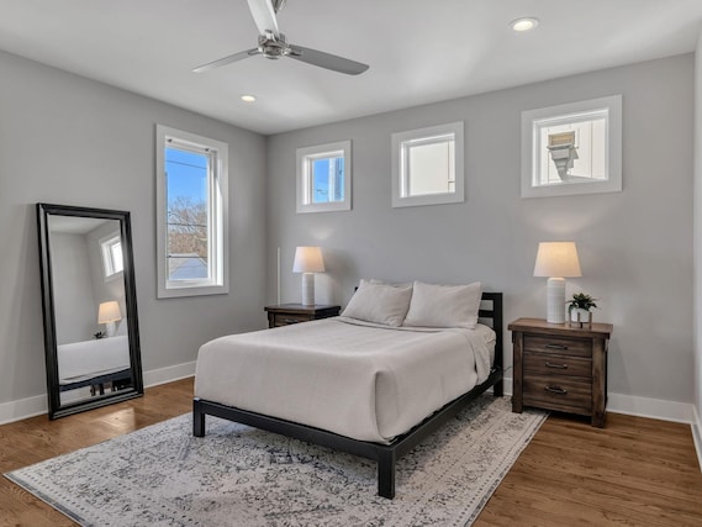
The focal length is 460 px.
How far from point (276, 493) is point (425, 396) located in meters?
0.97

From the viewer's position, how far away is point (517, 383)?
3668 mm

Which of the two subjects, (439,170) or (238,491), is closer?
(238,491)

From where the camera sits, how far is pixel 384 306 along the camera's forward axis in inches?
165

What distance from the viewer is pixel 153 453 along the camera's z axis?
2.92 metres

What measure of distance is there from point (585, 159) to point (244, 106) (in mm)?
3263

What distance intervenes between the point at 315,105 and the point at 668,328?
12.1ft

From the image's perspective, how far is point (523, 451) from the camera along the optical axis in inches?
116

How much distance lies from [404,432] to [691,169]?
2.93m

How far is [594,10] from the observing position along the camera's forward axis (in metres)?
2.86

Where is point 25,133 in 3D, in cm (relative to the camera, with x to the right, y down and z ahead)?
(-252, -100, 362)

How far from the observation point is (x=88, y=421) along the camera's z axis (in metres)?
3.54

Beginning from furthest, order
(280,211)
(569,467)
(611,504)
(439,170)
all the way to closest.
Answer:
(280,211) > (439,170) > (569,467) > (611,504)

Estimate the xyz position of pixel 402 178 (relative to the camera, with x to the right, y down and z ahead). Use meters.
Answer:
(0.54, -0.89, 4.83)

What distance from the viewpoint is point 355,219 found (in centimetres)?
511

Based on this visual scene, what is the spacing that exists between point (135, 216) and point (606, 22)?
4.14 m

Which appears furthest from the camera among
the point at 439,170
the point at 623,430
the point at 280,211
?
the point at 280,211

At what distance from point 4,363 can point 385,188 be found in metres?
3.62

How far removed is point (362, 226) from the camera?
506 centimetres

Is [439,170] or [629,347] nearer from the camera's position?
[629,347]

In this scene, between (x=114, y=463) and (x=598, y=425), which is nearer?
(x=114, y=463)

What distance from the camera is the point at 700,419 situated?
2992mm

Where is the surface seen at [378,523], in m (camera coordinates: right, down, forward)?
(0.13, 1.19, 2.12)
